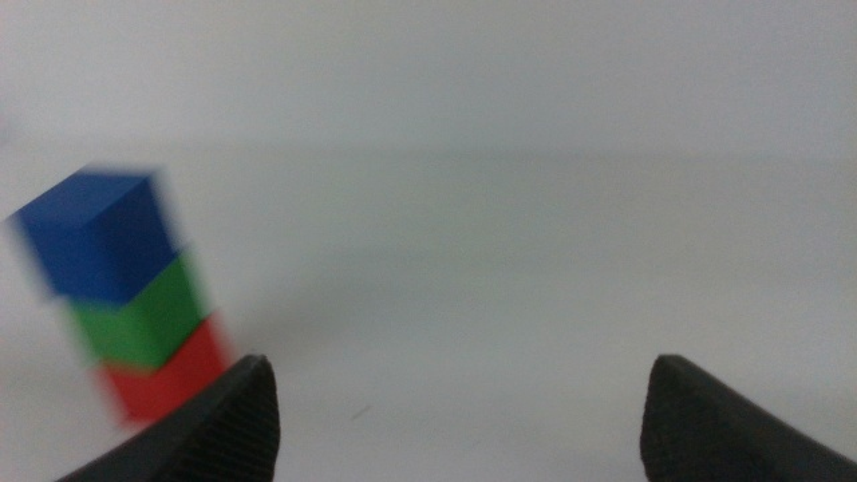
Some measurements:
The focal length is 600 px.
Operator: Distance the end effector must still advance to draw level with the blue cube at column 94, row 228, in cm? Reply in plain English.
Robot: Looking down the gripper's axis, the fingertips are behind the blue cube at column 94, row 228 by 17.0 centimetres.
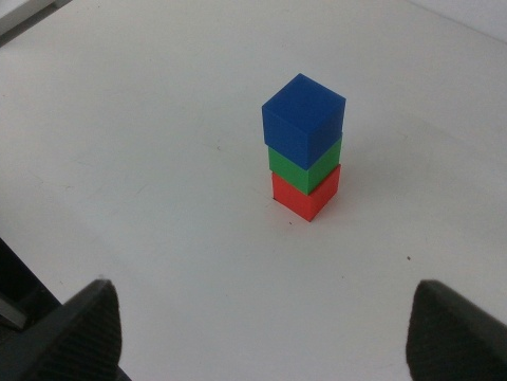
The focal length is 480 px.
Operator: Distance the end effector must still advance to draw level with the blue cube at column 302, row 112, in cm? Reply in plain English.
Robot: Looking down the gripper's axis, the fingertips are behind the blue cube at column 302, row 112 by 29.5 centimetres.
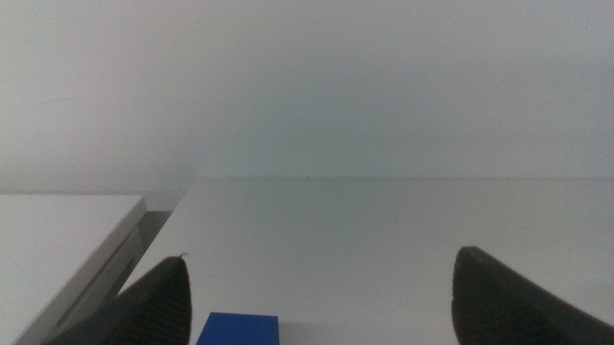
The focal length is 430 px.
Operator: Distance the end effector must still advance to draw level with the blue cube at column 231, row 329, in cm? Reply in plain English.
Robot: Looking down the gripper's axis, the fingertips are behind the blue cube at column 231, row 329 by 14.1 centimetres.
